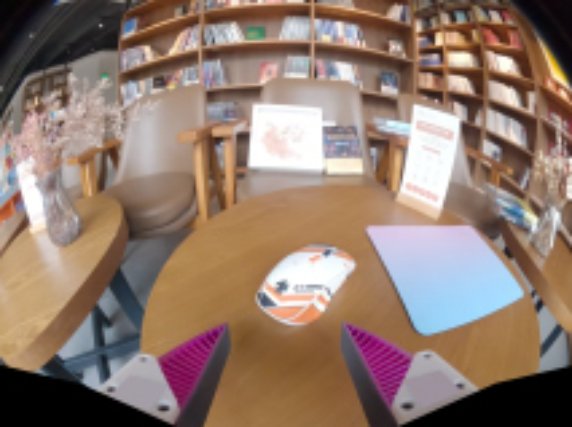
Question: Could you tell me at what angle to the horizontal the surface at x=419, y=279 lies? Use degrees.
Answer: 0 degrees.

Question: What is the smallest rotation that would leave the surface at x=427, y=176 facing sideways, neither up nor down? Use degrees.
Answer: 0 degrees.

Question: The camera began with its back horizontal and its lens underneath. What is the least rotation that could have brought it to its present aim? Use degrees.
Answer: 61 degrees.

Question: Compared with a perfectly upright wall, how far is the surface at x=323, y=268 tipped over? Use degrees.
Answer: 68 degrees.

